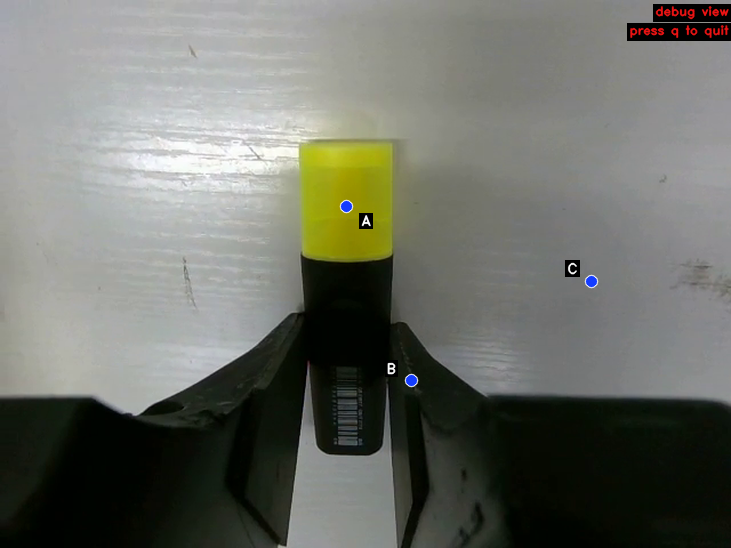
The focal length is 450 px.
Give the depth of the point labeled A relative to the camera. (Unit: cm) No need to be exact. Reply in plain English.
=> The estimated depth of the point labeled A from the camera is 12 centimetres.
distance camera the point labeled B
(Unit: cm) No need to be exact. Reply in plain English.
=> The camera's distance to the point labeled B comes out to 9 centimetres.
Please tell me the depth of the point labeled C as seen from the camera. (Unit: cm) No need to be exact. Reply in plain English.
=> The point labeled C is at a depth of 15 centimetres.
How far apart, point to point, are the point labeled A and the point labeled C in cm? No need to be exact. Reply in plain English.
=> The point labeled C lies at a distance from the point labeled A of about 9 centimetres.
